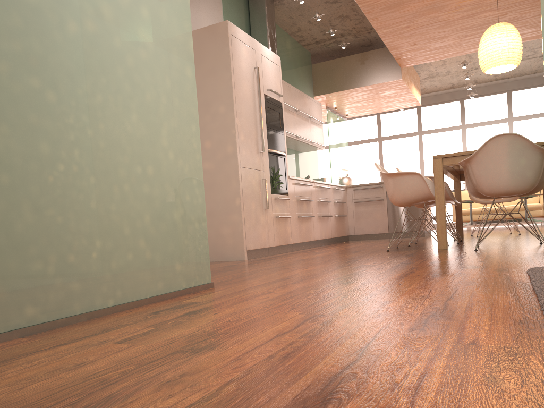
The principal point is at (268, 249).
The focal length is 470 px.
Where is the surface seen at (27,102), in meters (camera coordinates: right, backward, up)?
(-0.78, -1.53, 0.48)

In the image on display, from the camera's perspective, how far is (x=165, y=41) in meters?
2.19

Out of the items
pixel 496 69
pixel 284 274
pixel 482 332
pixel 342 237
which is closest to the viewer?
pixel 482 332

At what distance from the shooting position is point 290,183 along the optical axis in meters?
5.57

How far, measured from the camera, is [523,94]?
35.6 feet

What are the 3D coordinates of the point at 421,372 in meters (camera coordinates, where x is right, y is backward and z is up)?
(0.28, -0.86, -0.22)

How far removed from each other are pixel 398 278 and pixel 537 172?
78.7 inches

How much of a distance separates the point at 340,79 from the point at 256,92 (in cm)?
388

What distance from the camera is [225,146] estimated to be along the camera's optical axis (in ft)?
14.8

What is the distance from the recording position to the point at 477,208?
975cm

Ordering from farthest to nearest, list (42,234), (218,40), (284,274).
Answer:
1. (218,40)
2. (284,274)
3. (42,234)

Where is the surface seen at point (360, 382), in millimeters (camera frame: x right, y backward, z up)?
(163, -827, -234)

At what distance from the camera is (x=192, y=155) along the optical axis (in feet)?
7.68

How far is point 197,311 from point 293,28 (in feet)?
22.2

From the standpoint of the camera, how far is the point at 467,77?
29.9 ft

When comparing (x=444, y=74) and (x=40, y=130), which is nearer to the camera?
(x=40, y=130)

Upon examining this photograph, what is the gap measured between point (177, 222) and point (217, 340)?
3.57 ft

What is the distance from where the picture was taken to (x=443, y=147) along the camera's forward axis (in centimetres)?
1169

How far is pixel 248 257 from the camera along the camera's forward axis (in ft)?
15.1

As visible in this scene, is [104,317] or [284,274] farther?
[284,274]

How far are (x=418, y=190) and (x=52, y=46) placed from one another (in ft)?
10.9

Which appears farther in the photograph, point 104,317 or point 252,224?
point 252,224

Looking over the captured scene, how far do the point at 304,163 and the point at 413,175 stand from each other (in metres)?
3.89
